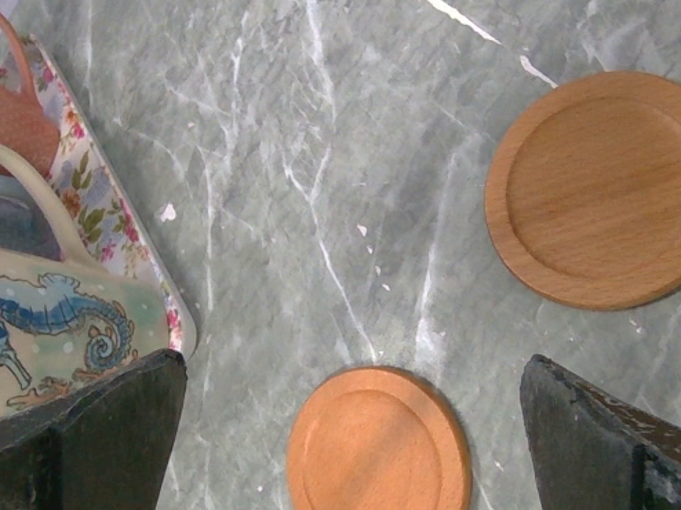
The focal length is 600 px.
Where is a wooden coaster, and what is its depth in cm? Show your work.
Position in the image: (612, 174)
Edge pixels: (610, 72), (610, 309)
Size in the image = 309 − 72 = 237 px
Actual size ≈ 9.0 cm
Distance = focal length × actual size ÷ size in the image = 600 × 9.0 ÷ 237 = 22.8 cm
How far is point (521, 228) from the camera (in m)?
0.235
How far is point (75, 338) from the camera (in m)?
0.279
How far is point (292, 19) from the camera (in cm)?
31.8
